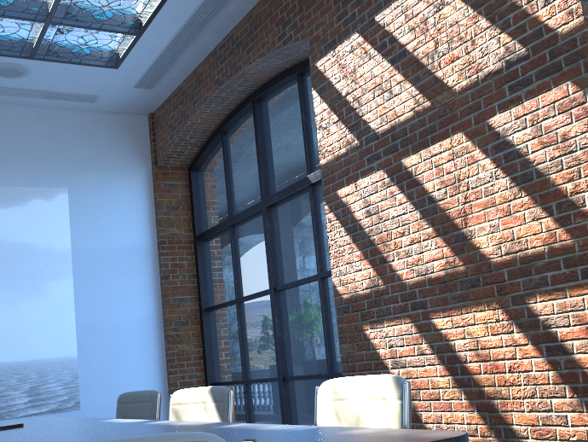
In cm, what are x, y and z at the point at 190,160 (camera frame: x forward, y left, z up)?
(879, 118, 68)

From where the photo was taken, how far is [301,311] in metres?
6.71

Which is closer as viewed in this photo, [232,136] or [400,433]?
[400,433]

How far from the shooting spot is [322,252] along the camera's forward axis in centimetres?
639

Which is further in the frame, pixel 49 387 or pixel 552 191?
pixel 49 387

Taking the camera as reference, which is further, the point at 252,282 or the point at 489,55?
the point at 252,282

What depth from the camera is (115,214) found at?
853 centimetres

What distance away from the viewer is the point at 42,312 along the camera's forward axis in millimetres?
7942

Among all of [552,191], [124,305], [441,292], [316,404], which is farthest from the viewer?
[124,305]

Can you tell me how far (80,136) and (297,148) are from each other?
297 cm

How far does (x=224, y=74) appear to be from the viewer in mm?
7069

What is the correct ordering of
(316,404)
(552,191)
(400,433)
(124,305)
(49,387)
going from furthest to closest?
(124,305), (49,387), (552,191), (316,404), (400,433)

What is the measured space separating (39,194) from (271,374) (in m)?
3.17

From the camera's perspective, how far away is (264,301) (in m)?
7.36

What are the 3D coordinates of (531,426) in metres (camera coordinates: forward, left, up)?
(3.64, -1.17, -1.02)

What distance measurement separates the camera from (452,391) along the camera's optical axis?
4167 millimetres

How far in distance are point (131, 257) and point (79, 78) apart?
200cm

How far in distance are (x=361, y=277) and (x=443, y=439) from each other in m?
3.54

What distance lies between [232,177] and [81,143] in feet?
5.86

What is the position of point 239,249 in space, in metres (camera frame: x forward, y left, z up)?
(7.87, 0.56, -0.30)

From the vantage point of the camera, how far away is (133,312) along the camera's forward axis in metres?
8.38

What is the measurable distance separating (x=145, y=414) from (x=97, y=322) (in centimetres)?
365

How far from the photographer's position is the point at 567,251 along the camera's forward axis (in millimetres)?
3453
